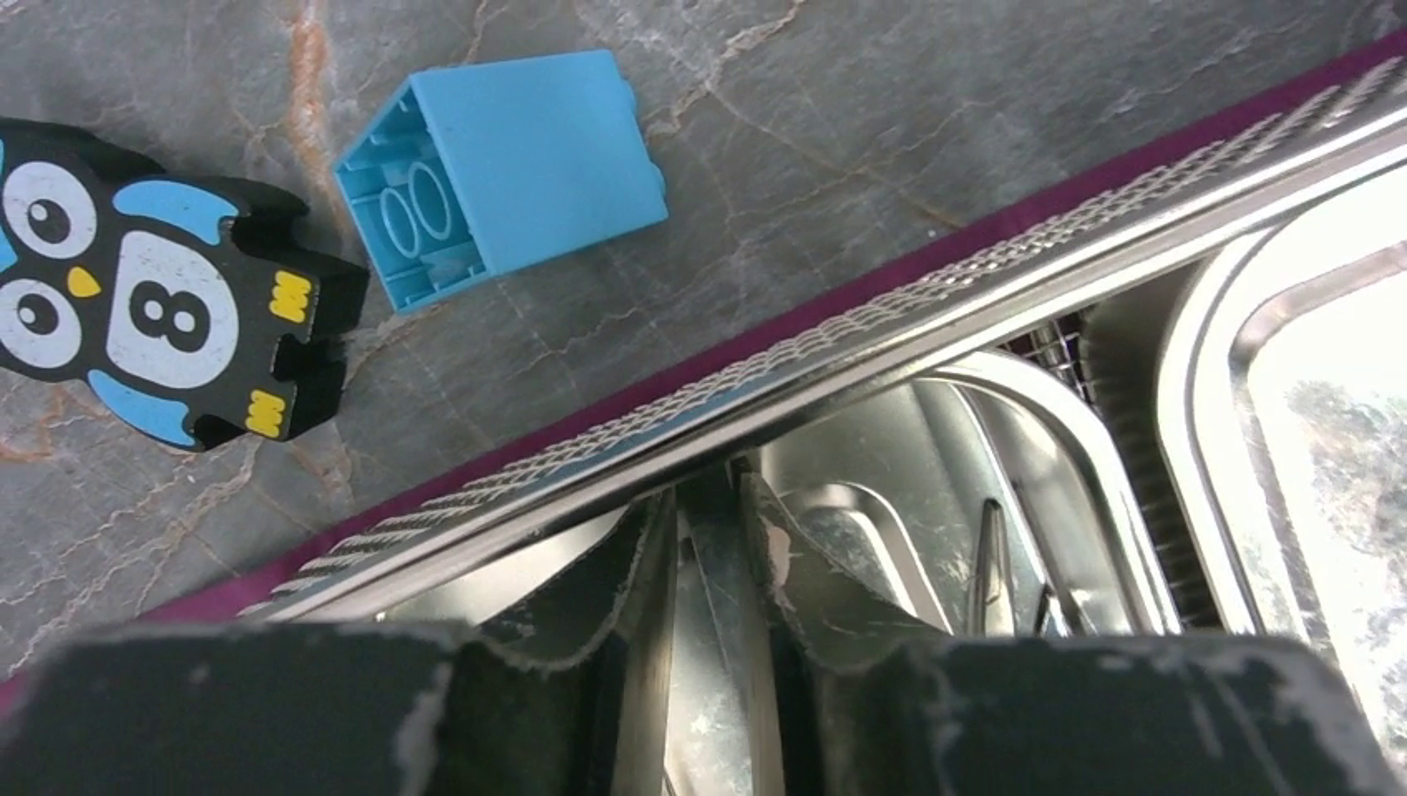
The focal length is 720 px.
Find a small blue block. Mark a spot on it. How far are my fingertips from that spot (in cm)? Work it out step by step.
Where the fingertips would meet: pixel (705, 490), depth ≈ 14.9 cm
Small blue block: pixel (495, 173), depth ≈ 11.2 cm
Ahead = object depth - fingertip depth = 11.2 - 14.9 = -3.7 cm
Right of the fingertips ≈ -3.3 cm
Down from the fingertips ≈ -5.4 cm
Distance = √(ahead² + right² + down²) = √((-3.7)² + (-3.3)² + (-5.4)²) = 7.3 cm
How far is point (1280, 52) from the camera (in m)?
0.134
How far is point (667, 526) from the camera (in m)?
0.121
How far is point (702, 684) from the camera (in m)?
0.170
